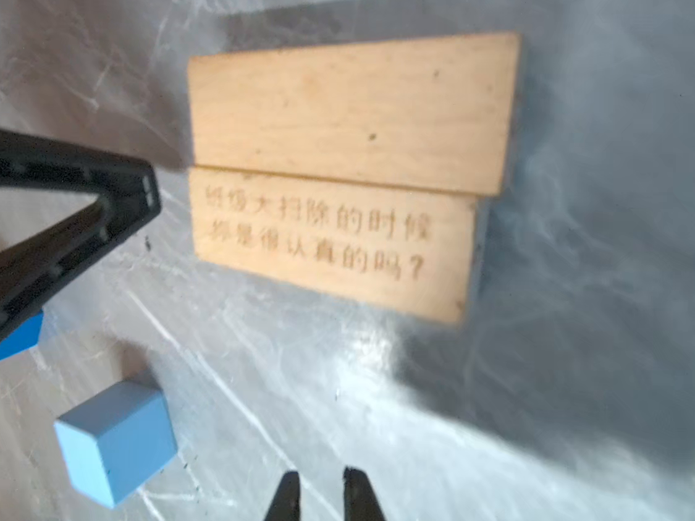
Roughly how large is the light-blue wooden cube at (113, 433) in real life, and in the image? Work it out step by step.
True size ≈ 3.9 cm
Edge pixels: (91, 397), (143, 483)
Size in the image = √((143 - 91)² + (483 - 397)²) = 100 px
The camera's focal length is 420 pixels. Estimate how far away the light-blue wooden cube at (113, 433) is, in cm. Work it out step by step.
Depth = focal length × true size / size in the image = 420 × 3.9 / 100 = 16.4 cm
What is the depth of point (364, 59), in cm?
8.0
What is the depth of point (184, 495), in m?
0.186
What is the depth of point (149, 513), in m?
0.210
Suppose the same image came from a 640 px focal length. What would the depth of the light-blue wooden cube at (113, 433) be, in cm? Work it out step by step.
Depth = focal length × true size / size in the image = 640 × 3.9 / 100 = 25.0 cm
